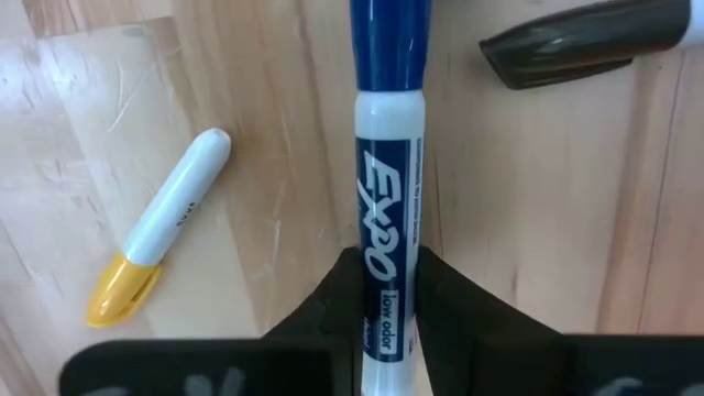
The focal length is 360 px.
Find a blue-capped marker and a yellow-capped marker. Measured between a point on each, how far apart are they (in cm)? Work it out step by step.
Blue-capped marker: pixel (389, 21), depth ≈ 6.7 cm
Yellow-capped marker: pixel (130, 275), depth ≈ 11.1 cm
Gap across the image ≈ 9.6 cm
Depth gap = 11.1 - 6.7 = 4.4 cm
Straight-line distance = √(gap across the image² + depth gap²) = √(9.6² + 4.4²) = 10.6 cm
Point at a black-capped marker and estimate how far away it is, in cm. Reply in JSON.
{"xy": [583, 42], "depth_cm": 6.9}
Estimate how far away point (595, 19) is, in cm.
6.7
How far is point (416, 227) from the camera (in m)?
0.084
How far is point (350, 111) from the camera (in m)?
0.086
